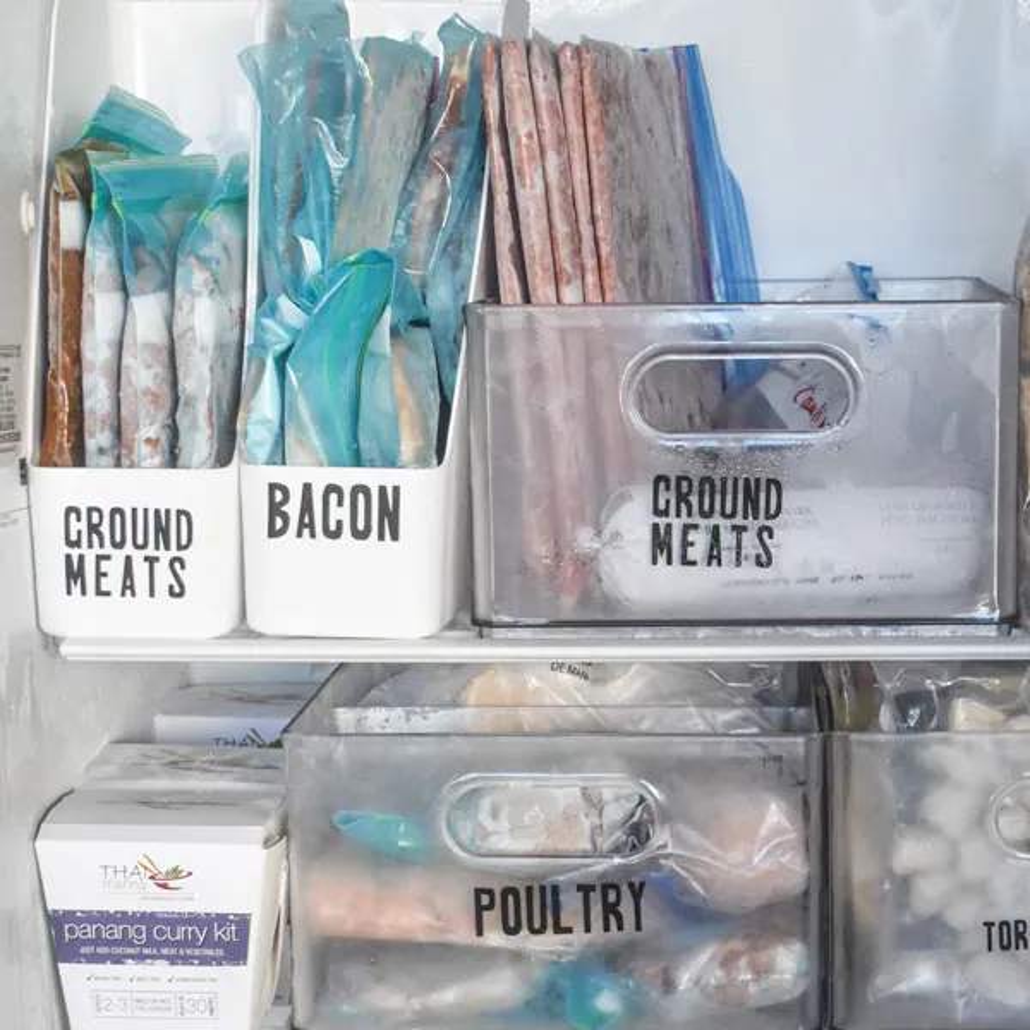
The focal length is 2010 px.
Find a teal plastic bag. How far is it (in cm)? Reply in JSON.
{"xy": [448, 194], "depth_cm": 91.0}
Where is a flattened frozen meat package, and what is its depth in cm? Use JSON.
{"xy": [210, 323], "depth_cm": 86.5}
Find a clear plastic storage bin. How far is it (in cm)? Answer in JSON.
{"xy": [752, 460], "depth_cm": 84.5}
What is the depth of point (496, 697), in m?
0.94
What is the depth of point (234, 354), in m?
0.89
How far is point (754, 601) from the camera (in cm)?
85.4
